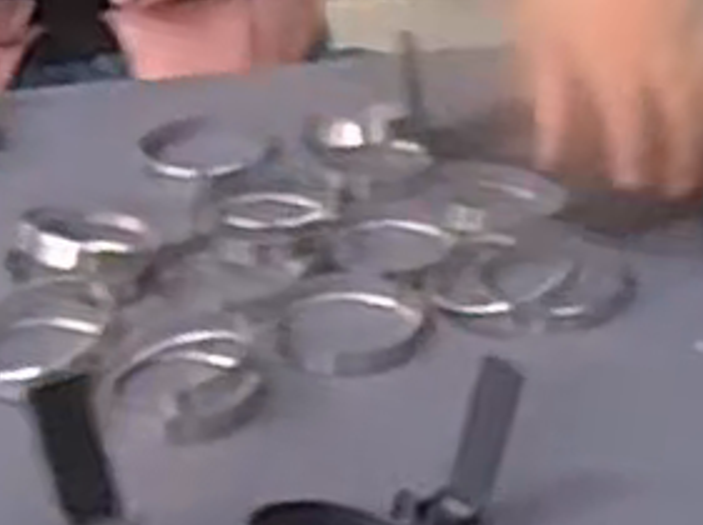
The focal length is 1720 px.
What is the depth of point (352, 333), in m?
0.80
